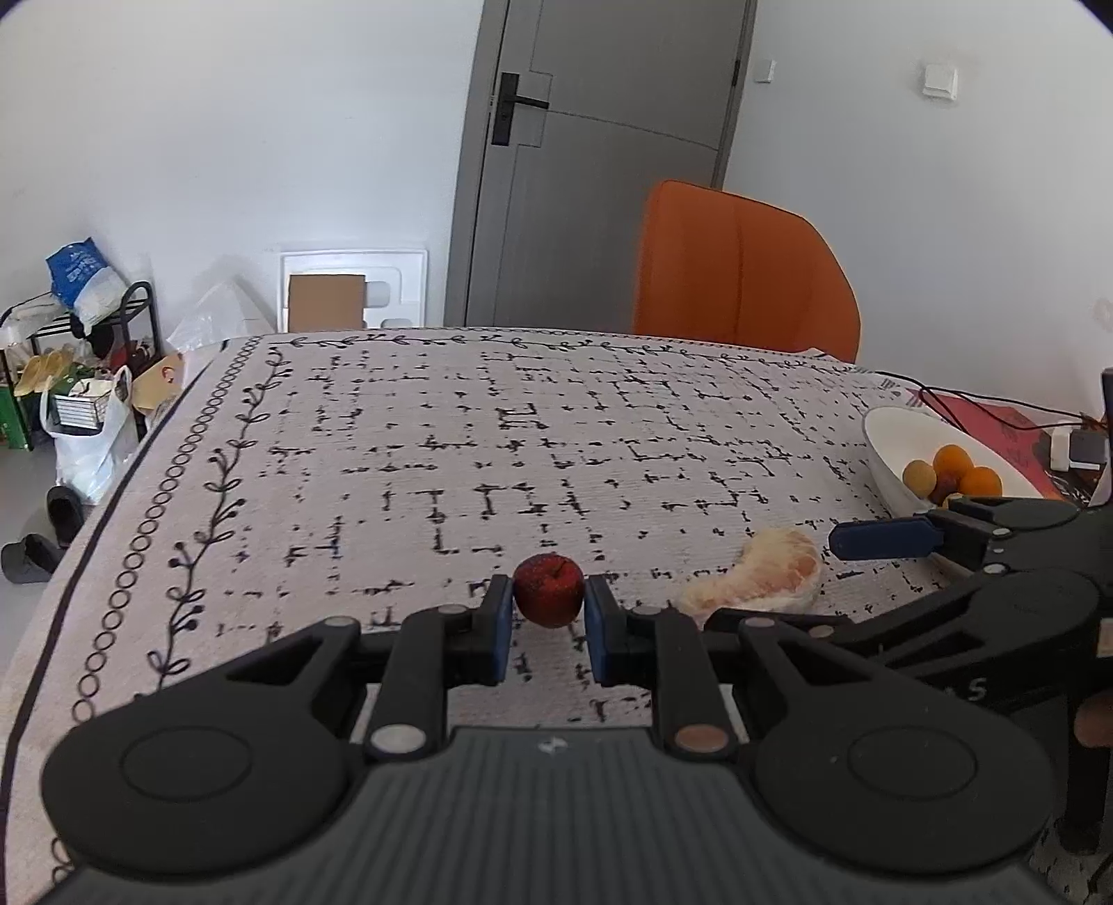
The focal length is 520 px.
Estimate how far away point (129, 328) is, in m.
1.200
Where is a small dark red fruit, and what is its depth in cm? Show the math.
Position in the image: (548, 589)
Edges: (548, 553), (548, 628)
Span in the image = 628 − 553 = 75 px
Real span ≈ 2.2 cm
Distance from the camera = focal length × real span / span in the image = 520 × 2.2 / 75 = 15.3 cm
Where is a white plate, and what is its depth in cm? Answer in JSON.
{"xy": [887, 436], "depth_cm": 32.6}
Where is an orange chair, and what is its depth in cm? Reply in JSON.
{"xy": [745, 272], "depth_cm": 76.6}
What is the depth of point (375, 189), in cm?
131.4
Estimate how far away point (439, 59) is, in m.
1.125
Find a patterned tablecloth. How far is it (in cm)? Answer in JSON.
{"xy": [487, 432], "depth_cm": 29.2}
